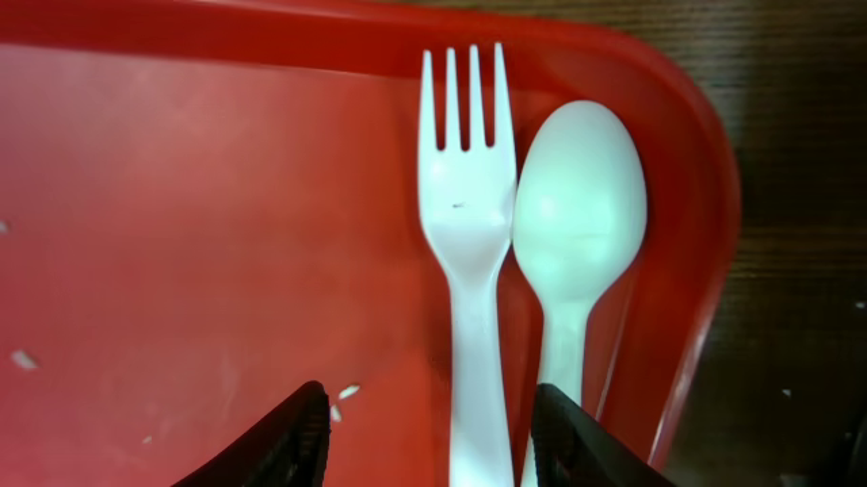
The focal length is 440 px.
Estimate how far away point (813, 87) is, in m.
0.111
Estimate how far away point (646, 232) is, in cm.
11.9
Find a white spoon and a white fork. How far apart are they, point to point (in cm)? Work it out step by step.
White spoon: at (583, 195), depth ≈ 10.4 cm
White fork: at (465, 176), depth ≈ 10.8 cm
Gap across the image ≈ 2.8 cm
Depth gap = 10.8 - 10.4 = 0.4 cm
Distance = √(gap across the image² + depth gap²) = √(2.8² + 0.4²) = 2.8 cm
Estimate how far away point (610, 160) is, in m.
0.104
